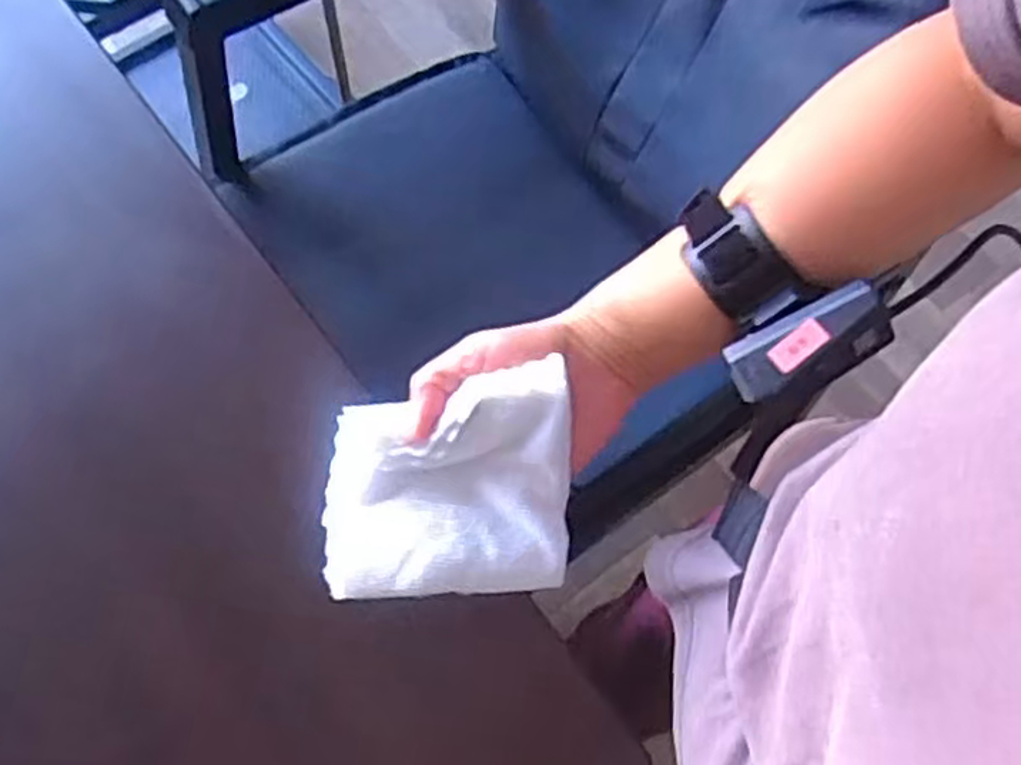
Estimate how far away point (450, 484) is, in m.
0.41
